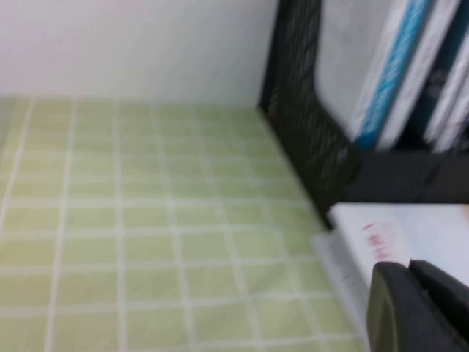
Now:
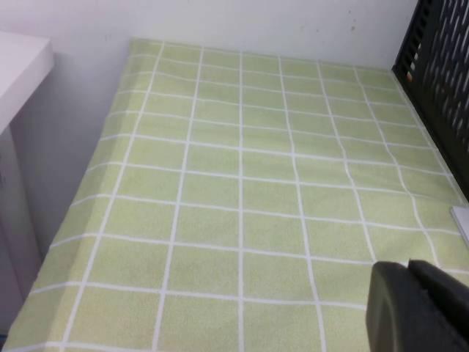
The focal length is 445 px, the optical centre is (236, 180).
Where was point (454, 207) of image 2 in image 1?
[312, 234]
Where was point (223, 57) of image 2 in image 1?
[97, 108]
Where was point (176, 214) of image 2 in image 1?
[53, 283]
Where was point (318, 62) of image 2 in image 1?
[191, 105]
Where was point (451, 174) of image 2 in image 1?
[309, 203]
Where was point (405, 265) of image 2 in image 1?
[271, 295]
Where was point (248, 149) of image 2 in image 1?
[126, 204]
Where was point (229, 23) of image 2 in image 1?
[100, 74]
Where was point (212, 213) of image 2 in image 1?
[91, 275]
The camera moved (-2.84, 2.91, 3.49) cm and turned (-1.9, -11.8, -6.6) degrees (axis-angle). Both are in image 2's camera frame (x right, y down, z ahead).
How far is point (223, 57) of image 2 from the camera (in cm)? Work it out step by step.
Same point in image 1: (97, 108)
Lens distortion: small
With the camera's turn undone = (97, 108) rotated by (1.9, 11.8, 6.6) degrees = (202, 86)
Disparity in y = 86 - 57 = 29 px
Pixels from centre = 86 - 180 = -94 px
Depth = (focal length × move down - pixels from centre × move ahead) / disparity = (445 × 2.91 - (-94) × 3.49) / 29 = (1294.95 - (-328.06)) / 29 = 1623.01 / 29 = 56.0 cm
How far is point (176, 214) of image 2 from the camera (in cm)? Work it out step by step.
Same point in image 1: (53, 283)
Lens distortion: small
With the camera's turn undone = (53, 283) rotated by (1.9, 11.8, 6.6) degrees = (145, 247)
Disparity in y = 247 - 214 = 33 px
Pixels from centre = 247 - 180 = 67 px
Depth = (focal length × move down - pixels from centre × move ahead) / disparity = (445 × 2.91 - 67 × 3.49) / 33 = (1294.95 - 233.83) / 33 = 1061.12 / 33 = 32.2 cm
